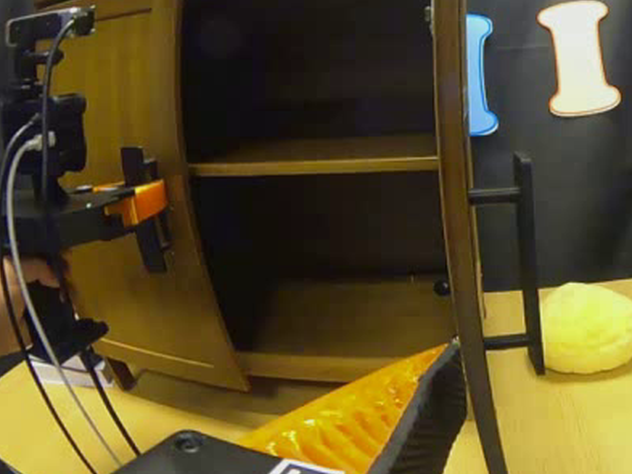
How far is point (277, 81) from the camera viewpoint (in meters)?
0.819

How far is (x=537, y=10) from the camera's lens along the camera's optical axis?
40.37 inches

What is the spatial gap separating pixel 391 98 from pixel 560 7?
61.9cm

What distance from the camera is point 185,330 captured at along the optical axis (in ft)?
2.123

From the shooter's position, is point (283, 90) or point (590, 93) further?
point (590, 93)

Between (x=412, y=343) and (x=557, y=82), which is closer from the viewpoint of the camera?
(x=412, y=343)

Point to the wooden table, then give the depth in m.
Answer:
(603,461), 0.460 m

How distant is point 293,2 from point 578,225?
922mm

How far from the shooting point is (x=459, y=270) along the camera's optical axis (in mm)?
219

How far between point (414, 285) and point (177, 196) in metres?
0.440

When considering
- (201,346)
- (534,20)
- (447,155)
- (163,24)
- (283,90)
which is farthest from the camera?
(534,20)

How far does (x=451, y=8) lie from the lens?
0.184m

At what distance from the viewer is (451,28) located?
0.615ft

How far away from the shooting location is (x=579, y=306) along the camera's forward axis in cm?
63.0

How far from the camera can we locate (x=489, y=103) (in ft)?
3.712

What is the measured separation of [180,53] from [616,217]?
1087 millimetres

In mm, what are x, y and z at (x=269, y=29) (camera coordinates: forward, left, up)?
(795, 102, 362)

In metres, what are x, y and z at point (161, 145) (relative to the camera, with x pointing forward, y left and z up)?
(0.552, 0.179, 0.098)
